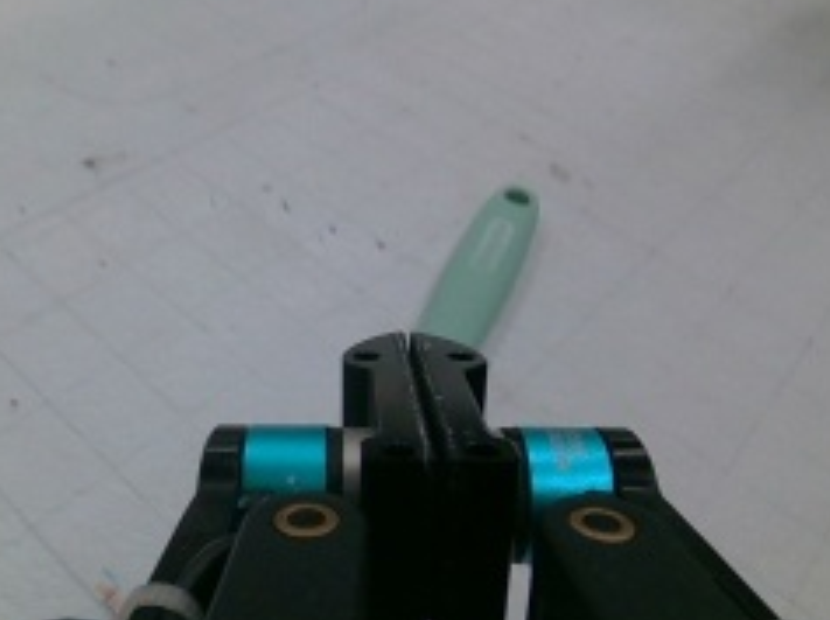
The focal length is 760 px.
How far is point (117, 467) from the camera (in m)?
0.160
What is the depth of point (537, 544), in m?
0.072
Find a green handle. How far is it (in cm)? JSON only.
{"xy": [481, 267], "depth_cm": 20.2}
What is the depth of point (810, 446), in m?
0.184
